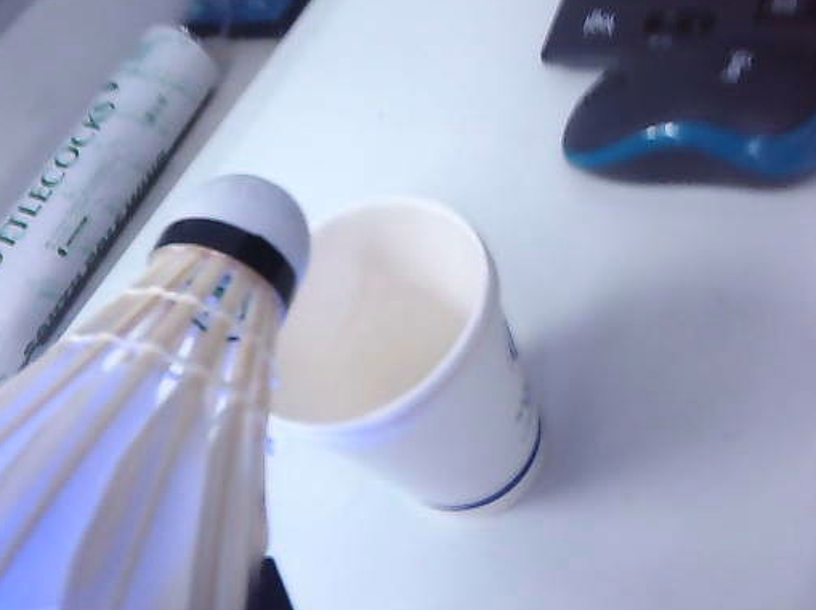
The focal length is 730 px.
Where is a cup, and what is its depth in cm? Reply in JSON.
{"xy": [438, 404], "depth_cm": 17.1}
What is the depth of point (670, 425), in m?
0.223
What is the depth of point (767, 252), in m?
0.241
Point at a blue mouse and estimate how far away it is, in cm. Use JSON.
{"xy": [682, 112], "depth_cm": 25.3}
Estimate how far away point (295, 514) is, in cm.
27.0
